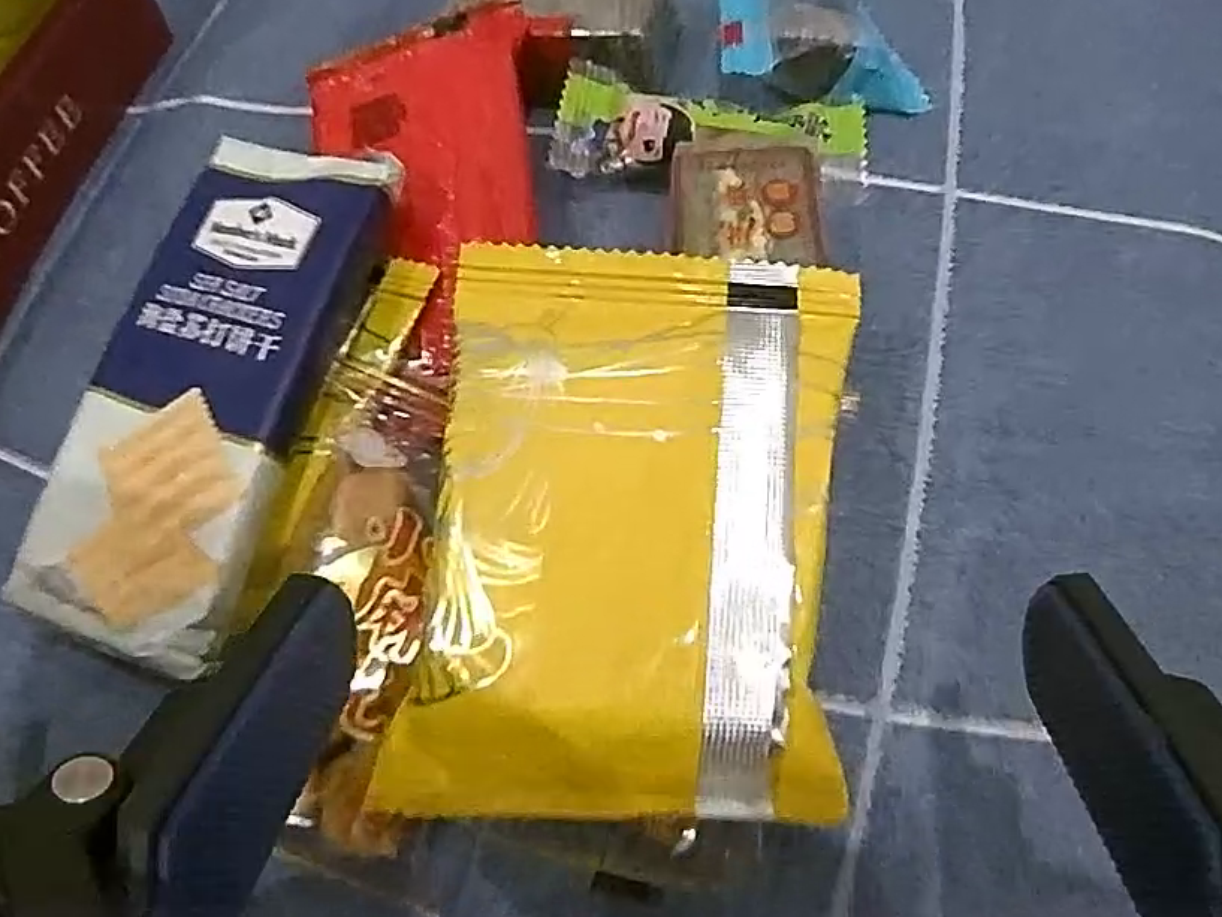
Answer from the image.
The real-world width of the yellow pouch located at <564, 696> is close to 6.0 centimeters.
